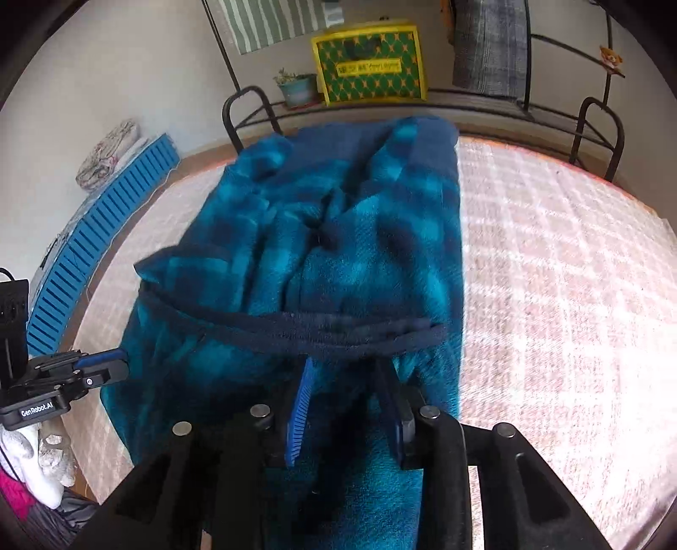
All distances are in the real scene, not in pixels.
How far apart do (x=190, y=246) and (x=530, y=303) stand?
30.0 cm

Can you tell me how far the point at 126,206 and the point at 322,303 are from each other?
75.84 inches

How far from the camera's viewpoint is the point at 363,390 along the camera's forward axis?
0.128 metres

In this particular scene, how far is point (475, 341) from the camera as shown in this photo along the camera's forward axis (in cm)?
17.2

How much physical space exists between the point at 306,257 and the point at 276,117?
918 millimetres

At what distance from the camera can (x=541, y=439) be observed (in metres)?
0.121

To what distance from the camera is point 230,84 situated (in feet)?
3.420

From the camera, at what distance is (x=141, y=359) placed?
0.180 meters

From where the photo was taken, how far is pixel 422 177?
0.711 ft

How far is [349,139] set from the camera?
340 millimetres

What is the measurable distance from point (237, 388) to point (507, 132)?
52.05 inches

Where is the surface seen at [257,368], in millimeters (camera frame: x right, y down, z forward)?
(-49, 44, 146)

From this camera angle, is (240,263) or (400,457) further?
(240,263)

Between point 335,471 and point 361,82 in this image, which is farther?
point 361,82

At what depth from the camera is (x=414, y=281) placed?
0.536ft

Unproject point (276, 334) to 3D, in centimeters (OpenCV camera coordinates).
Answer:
(-3.9, 2.4, 15.8)

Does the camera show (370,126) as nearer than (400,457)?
No

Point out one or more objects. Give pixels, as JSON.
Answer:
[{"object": "blue slatted panel", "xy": [97, 236]}, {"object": "navy hem band", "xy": [295, 328]}]
